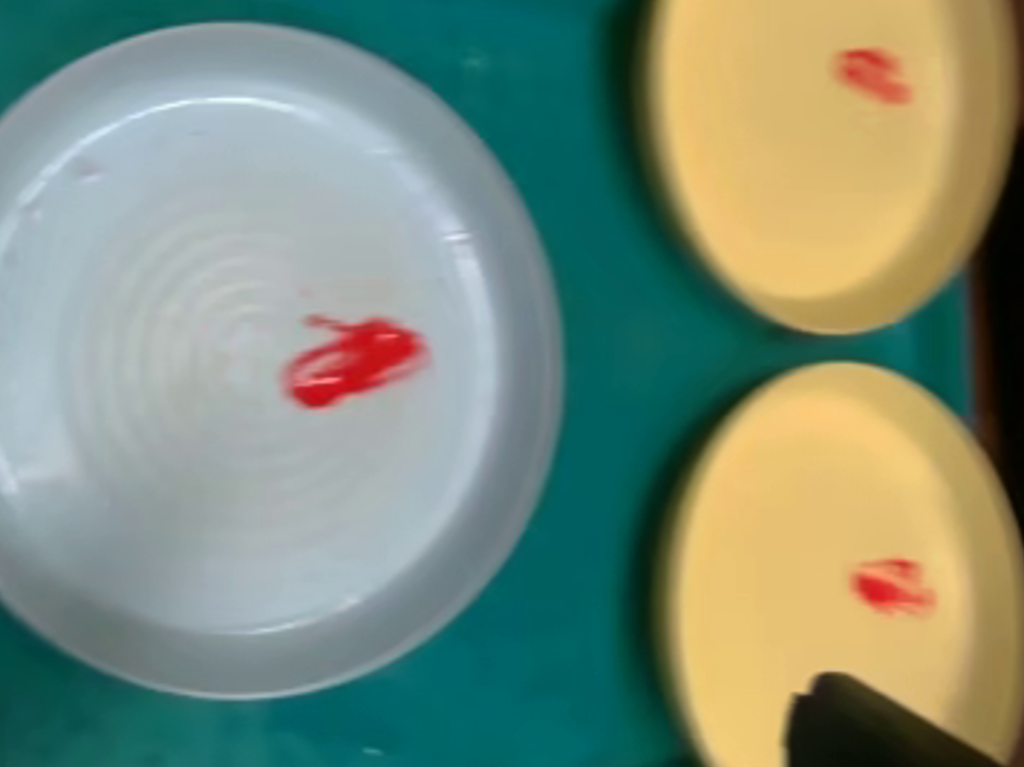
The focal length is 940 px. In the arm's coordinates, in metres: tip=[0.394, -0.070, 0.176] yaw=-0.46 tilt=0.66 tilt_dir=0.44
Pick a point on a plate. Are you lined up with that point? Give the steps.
Plate: pixel (229, 350)
Going straight down, the gripper lands at: (103, 530)
Gap right in the picture: about 0.034 m
Gap up in the picture: about 0.051 m
Picture right, in the arm's axes = (cos(yaw), sin(yaw)) = (cos(-0.46), sin(-0.46)) = (0.896, -0.444)
Picture up, in the arm's axes = (-sin(yaw), cos(yaw)) = (0.444, 0.896)
Move = gap right * picture right + gap up * picture up = 0.034 * (0.896, -0.444) + 0.051 * (0.444, 0.896) = (0.053, 0.031) m
Target = tip + move = (0.394, -0.070) + (0.053, 0.031) = (0.447, -0.039) m
Distance to move = sqrt(0.053^2 + 0.031^2) = 0.061 m
Lined up (within 0.02 m)? 0.061 >= 0.02, so no
